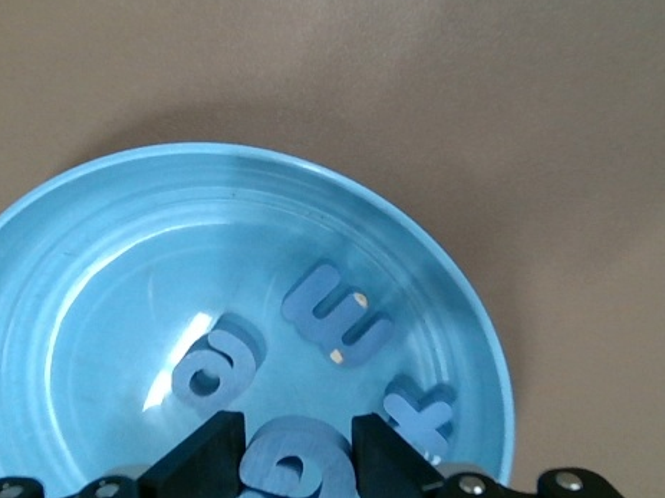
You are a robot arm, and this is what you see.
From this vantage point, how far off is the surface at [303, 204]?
185 mm

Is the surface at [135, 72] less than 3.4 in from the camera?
no

